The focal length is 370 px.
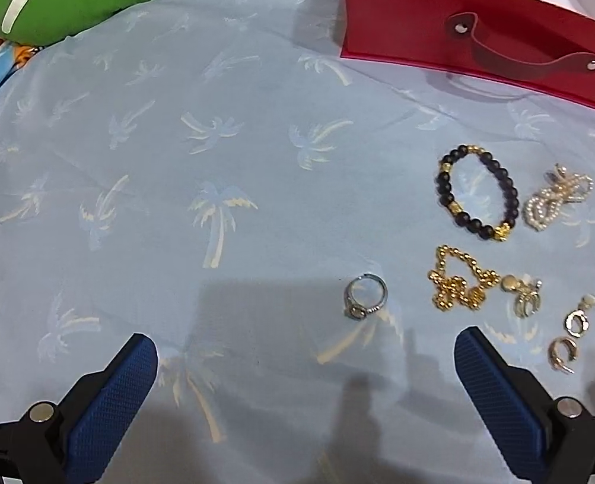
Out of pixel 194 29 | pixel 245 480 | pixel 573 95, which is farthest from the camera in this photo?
pixel 194 29

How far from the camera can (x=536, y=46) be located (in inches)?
8.75

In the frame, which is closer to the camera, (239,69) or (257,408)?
(257,408)

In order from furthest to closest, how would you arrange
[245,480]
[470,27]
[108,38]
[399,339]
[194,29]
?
[108,38], [194,29], [470,27], [399,339], [245,480]

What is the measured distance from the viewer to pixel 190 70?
0.983 ft

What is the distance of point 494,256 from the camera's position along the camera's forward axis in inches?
7.36

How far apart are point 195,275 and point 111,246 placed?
0.064 m

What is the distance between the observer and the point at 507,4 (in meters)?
0.199

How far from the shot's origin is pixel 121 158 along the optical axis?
0.248 metres

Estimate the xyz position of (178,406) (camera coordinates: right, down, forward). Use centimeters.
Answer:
(-5.8, 8.1, 16.0)

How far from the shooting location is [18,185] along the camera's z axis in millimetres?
246

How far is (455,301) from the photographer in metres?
0.176

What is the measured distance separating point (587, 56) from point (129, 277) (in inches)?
15.21

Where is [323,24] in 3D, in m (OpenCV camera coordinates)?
(0.026, -0.223, 0.327)

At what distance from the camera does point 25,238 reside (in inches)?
8.54

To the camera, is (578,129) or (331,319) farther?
(578,129)

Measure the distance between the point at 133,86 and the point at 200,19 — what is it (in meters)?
0.128

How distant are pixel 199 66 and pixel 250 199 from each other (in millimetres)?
171

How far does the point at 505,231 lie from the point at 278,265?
0.133m

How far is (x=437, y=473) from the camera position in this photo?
0.135 metres

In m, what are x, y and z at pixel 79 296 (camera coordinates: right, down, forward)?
(-0.133, 0.034, 0.193)

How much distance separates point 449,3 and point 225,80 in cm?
19.6

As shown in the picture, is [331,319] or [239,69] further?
[239,69]
